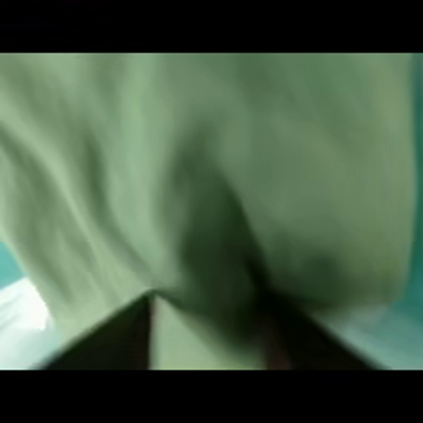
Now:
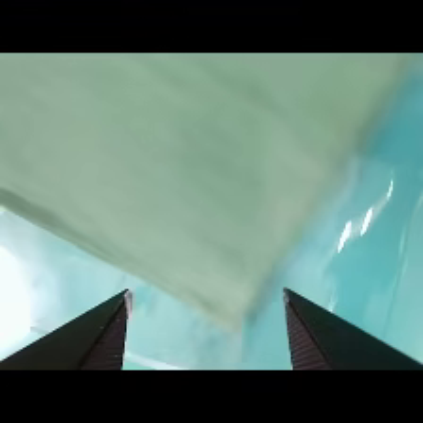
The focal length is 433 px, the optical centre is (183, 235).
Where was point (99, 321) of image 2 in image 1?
on the gripper
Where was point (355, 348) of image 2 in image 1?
on the gripper
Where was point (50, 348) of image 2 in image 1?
on the gripper
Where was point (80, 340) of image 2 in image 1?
on the gripper
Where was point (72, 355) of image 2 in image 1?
on the gripper
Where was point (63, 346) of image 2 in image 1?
on the gripper
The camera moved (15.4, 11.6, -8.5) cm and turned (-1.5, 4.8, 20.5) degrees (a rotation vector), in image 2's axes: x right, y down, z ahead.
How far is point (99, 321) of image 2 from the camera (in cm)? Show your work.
In image 1: it moves with the camera, so can't triangulate
Depth by eye ≈ 13.5 cm
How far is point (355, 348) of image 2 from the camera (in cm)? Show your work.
In image 1: it moves with the camera, so can't triangulate
Depth by eye ≈ 11.4 cm
